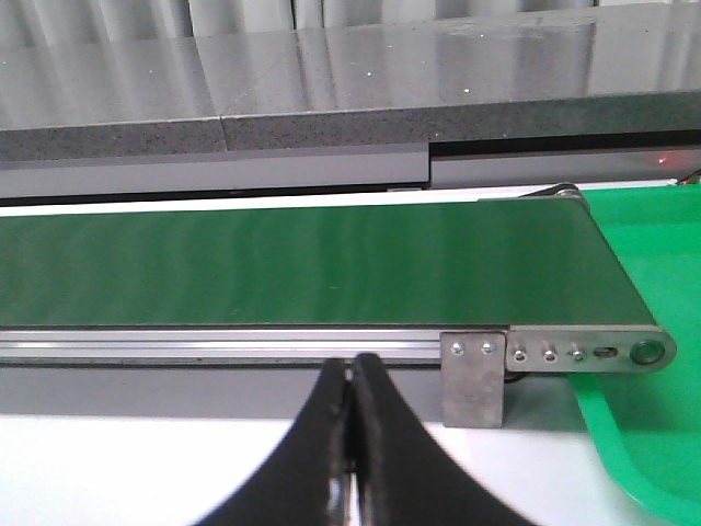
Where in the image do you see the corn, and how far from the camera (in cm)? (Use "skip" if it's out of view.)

skip

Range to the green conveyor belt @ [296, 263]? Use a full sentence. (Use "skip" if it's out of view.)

Looking through the camera, the green conveyor belt @ [296, 263] is about 35.4 centimetres away.

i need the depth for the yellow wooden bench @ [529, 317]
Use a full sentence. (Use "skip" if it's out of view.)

skip

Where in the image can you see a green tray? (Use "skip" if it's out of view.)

[646, 426]

